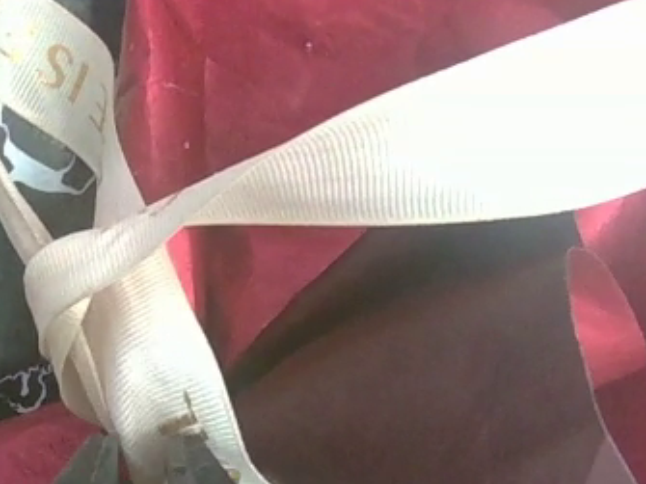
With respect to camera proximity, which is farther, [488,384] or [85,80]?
[85,80]

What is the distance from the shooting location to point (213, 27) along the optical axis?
0.503 ft

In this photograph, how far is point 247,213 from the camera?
0.123 metres

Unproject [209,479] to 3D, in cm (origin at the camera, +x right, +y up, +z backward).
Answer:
(-1.4, -2.9, -10.2)

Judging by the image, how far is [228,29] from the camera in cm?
15.4

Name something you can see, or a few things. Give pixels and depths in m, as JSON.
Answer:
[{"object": "loose knot", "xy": [72, 282], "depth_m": 0.125}]

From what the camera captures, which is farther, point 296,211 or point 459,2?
point 459,2

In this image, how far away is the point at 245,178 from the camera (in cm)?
12.1

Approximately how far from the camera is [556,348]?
0.390 ft

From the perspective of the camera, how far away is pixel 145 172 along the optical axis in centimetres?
14.1

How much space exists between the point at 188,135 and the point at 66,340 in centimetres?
4.2

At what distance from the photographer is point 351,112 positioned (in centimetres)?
11.9

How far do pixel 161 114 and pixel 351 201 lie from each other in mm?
42

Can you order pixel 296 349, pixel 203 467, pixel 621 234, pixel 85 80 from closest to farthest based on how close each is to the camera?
1. pixel 203 467
2. pixel 296 349
3. pixel 621 234
4. pixel 85 80

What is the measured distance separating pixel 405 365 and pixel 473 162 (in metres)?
0.030

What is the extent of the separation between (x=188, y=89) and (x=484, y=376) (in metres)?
0.071

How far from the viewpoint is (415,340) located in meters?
0.126

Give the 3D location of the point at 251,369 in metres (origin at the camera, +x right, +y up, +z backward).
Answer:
(-0.012, -0.022, -0.142)
